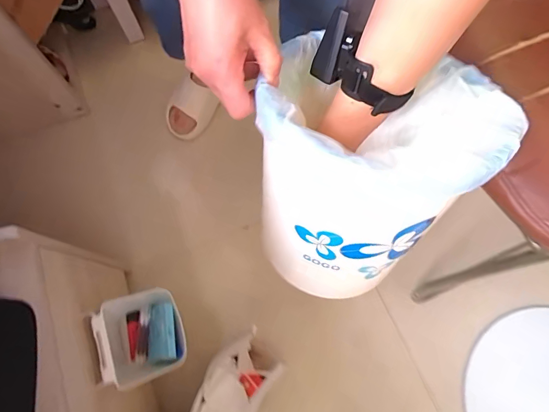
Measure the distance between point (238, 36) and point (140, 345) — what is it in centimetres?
53.6

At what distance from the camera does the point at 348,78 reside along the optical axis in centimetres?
34.7

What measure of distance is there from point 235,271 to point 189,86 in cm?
55.8

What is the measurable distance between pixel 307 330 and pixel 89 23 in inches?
42.60

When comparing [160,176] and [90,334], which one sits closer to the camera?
[90,334]

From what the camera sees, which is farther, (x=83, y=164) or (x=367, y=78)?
(x=83, y=164)

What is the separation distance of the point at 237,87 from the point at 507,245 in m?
0.801

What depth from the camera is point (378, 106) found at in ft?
1.056

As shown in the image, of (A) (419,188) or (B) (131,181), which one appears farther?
(B) (131,181)

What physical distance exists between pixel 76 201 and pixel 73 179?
0.051 meters

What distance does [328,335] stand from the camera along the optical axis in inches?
43.03

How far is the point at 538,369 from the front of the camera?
32.23 inches

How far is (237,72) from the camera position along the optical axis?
28.9 centimetres

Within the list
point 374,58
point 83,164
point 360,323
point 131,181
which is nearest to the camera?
point 374,58

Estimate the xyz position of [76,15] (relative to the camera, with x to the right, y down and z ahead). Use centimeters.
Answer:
(-54.4, -52.5, 98.6)

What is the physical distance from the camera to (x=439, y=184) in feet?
1.000

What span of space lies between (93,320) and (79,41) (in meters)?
0.797

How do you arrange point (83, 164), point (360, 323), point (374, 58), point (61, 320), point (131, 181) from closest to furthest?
point (374, 58) < point (61, 320) < point (83, 164) < point (131, 181) < point (360, 323)

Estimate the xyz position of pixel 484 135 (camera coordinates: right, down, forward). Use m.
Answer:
(0.175, -0.059, 0.302)

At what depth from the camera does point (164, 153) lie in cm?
101.5

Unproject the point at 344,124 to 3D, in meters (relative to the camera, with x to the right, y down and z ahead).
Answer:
(0.068, -0.080, 0.357)

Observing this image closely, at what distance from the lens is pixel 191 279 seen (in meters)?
1.062

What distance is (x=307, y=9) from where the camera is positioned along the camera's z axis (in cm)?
48.2
